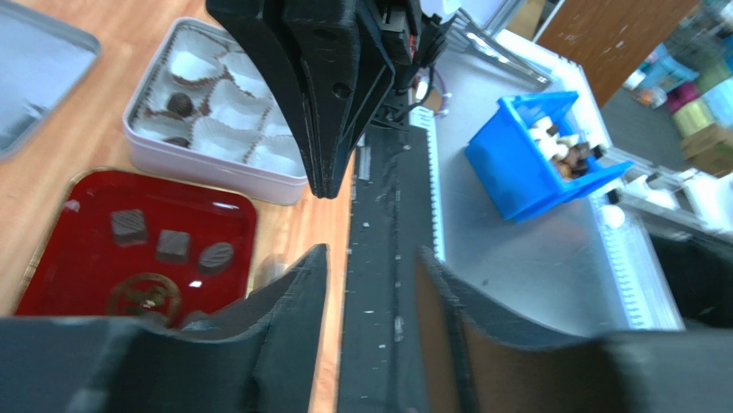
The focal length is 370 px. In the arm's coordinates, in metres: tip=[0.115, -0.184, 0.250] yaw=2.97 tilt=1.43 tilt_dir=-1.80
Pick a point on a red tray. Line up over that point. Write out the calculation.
Red tray: pixel (95, 279)
Spot straight below the gripper: (269, 356)
Offset right in the image ≈ -0.156 m
Offset up in the image ≈ 0.050 m
Image right, in the arm's axes = (cos(yaw), sin(yaw)) = (cos(2.97), sin(2.97)) = (-0.985, 0.171)
Image up, in the arm's axes = (-sin(yaw), cos(yaw)) = (-0.171, -0.985)
Move = offset right * image right + offset up * image up = -0.156 * (-0.985, 0.171) + 0.050 * (-0.171, -0.985) = (0.145, -0.076) m
Target = tip + move = (0.115, -0.184) + (0.145, -0.076) = (0.260, -0.260) m
Length of the move = sqrt(0.145^2 + (-0.076)^2) = 0.164 m
Lined up to begin with (within 0.02 m)? 0.164 >= 0.02, so no
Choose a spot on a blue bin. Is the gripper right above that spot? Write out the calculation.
Blue bin: pixel (525, 185)
Spot straight below the gripper: (269, 356)
Offset right in the image ≈ 0.300 m
Offset up in the image ≈ 0.234 m
Image right, in the arm's axes = (cos(yaw), sin(yaw)) = (cos(2.97), sin(2.97)) = (-0.985, 0.171)
Image up, in the arm's axes = (-sin(yaw), cos(yaw)) = (-0.171, -0.985)
Move = offset right * image right + offset up * image up = 0.300 * (-0.985, 0.171) + 0.234 * (-0.171, -0.985) = (-0.336, -0.179) m
Target = tip + move = (0.115, -0.184) + (-0.336, -0.179) = (-0.221, -0.363) m
Length of the move = sqrt((-0.336)^2 + (-0.179)^2) = 0.381 m
Lined up (within 0.02 m)? 0.381 >= 0.02, so no
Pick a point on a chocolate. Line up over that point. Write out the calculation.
Chocolate: pixel (128, 219)
Spot straight below the gripper: (269, 356)
Offset right in the image ≈ -0.145 m
Offset up in the image ≈ 0.103 m
Image right, in the arm's axes = (cos(yaw), sin(yaw)) = (cos(2.97), sin(2.97)) = (-0.985, 0.171)
Image up, in the arm's axes = (-sin(yaw), cos(yaw)) = (-0.171, -0.985)
Move = offset right * image right + offset up * image up = -0.145 * (-0.985, 0.171) + 0.103 * (-0.171, -0.985) = (0.125, -0.126) m
Target = tip + move = (0.115, -0.184) + (0.125, -0.126) = (0.240, -0.310) m
Length of the move = sqrt(0.125^2 + (-0.126)^2) = 0.177 m
Lined up to begin with (within 0.02 m)? 0.177 >= 0.02, so no
